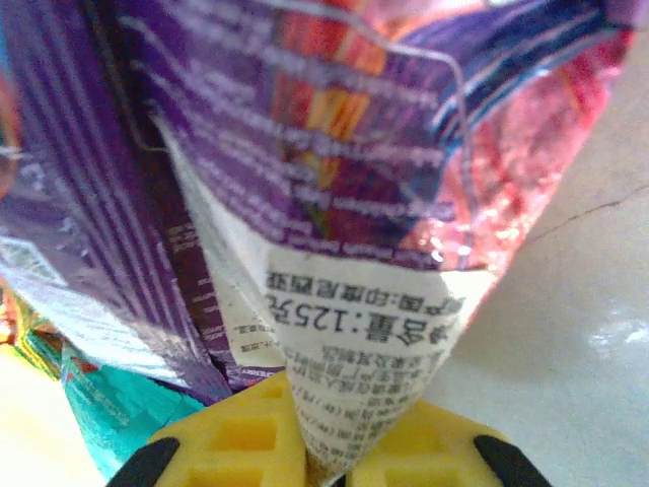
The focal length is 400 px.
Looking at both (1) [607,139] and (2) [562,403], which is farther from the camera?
(2) [562,403]

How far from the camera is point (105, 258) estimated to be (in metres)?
0.064

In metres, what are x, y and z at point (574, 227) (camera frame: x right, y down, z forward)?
(0.041, -0.003, 0.063)

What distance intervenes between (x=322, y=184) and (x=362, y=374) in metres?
0.025

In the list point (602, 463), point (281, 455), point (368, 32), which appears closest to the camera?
point (368, 32)

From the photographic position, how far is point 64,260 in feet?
0.209

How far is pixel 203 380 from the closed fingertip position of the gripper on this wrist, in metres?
0.031

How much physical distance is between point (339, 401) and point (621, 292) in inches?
1.92

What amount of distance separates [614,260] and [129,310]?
8.3 centimetres

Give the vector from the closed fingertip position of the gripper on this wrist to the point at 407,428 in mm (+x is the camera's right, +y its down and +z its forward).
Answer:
(14, -4, -25)

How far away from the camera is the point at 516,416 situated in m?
0.086

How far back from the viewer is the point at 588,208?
0.199 feet

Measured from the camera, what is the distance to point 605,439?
7.7 centimetres

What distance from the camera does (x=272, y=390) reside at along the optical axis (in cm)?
8.1

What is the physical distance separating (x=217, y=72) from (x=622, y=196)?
0.058m

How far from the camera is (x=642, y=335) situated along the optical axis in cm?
6.5

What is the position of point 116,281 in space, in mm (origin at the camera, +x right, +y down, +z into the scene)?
(-35, 6, 68)

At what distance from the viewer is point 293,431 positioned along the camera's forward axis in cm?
6.5

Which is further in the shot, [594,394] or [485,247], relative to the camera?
[594,394]

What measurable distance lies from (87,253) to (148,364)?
4.0 cm

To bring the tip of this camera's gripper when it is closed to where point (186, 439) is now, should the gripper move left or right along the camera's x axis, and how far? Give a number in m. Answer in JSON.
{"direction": "left", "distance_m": 0.023}

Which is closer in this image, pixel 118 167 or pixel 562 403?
pixel 118 167

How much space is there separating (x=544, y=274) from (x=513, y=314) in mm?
11

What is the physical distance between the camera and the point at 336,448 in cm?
5.9

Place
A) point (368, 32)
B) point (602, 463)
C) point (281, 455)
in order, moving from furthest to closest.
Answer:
1. point (602, 463)
2. point (281, 455)
3. point (368, 32)

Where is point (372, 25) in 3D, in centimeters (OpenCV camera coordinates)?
(0.5, -2.1, 3.8)
